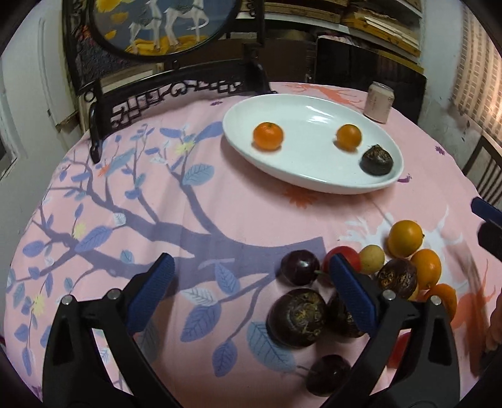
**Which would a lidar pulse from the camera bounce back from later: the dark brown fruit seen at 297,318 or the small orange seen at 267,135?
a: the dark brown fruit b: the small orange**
b: the small orange

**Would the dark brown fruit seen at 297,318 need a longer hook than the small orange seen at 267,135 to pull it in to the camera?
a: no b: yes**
a: no

